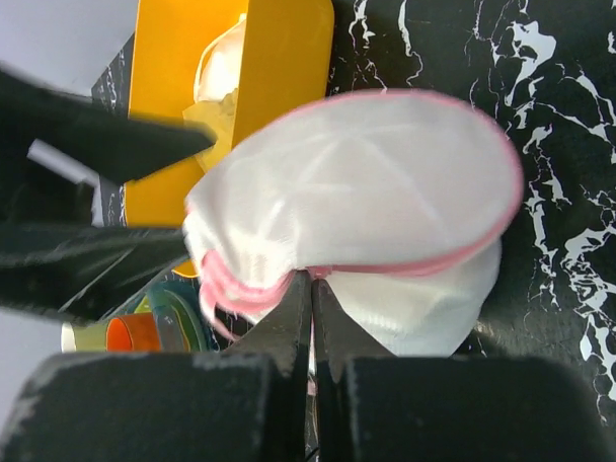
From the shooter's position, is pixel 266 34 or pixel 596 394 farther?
pixel 266 34

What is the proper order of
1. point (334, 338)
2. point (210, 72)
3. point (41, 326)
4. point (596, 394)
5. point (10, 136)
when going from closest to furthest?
point (334, 338) → point (10, 136) → point (596, 394) → point (210, 72) → point (41, 326)

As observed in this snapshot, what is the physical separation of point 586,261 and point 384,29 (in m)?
0.252

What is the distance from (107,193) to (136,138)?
2.295 ft

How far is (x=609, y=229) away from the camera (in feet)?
0.794

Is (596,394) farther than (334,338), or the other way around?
(596,394)

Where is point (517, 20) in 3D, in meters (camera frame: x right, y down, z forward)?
(0.149, -0.150, 0.277)

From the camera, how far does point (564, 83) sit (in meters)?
0.257

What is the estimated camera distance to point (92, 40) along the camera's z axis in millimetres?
743

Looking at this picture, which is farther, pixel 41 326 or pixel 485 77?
pixel 41 326

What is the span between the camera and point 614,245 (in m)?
0.241

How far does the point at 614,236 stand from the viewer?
24.0 centimetres

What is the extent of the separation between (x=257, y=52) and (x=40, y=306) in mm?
233

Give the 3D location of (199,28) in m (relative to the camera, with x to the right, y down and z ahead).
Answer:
(-0.127, -0.236, 0.464)

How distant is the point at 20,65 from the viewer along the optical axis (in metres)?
0.787

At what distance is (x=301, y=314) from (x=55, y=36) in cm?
85.4

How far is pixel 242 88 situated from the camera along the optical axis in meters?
0.312

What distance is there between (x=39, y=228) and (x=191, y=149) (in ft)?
0.277

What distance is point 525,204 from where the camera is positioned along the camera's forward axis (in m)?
0.276

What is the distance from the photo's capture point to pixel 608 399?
244 mm

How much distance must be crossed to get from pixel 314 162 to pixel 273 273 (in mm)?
47

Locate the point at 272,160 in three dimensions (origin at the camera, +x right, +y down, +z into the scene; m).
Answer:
(-0.015, -0.029, 0.165)

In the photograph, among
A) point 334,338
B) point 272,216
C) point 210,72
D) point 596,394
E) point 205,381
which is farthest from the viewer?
point 210,72
